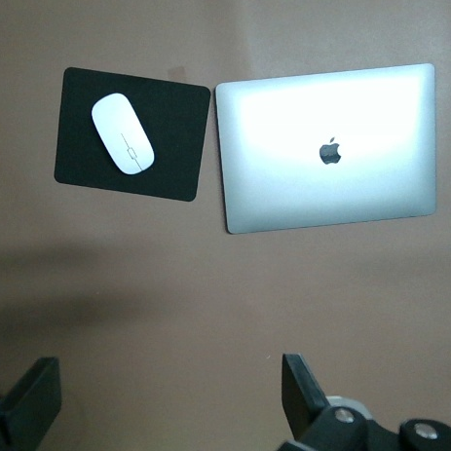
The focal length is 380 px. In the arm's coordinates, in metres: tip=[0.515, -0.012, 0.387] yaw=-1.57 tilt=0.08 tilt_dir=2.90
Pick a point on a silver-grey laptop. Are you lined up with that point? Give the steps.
Silver-grey laptop: at (331, 148)
Going straight down, the gripper lands at: (194, 220)
Offset right in the picture ≈ 0.194 m
Offset up in the picture ≈ 0.100 m
Picture right, in the arm's axes = (cos(yaw), sin(yaw)) = (cos(-1.57), sin(-1.57)) = (0.001, -1.000)
Picture up, in the arm's axes = (-sin(yaw), cos(yaw)) = (1.000, 0.001)
Move = offset right × picture right + offset up × picture up = 0.194 × (0.001, -1.000) + 0.100 × (1.000, 0.001) = (0.100, -0.194) m
New position = tip + move = (0.515, -0.012) + (0.100, -0.194) = (0.615, -0.206) m
Distance to move = √(0.100² + (-0.194)²) = 0.218 m
Lined up (within 0.02 m)? 0.218 ≥ 0.02, so no
